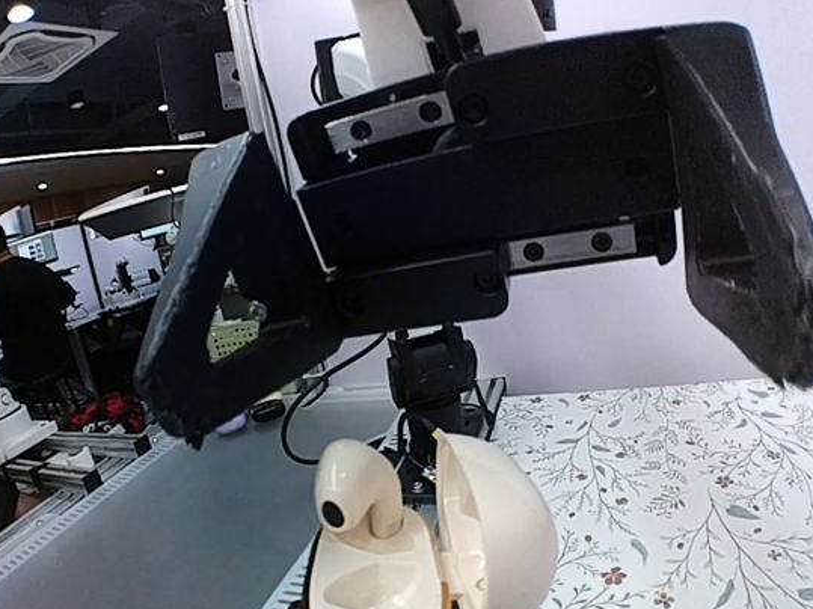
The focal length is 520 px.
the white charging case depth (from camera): 3 inches
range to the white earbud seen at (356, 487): 4 inches
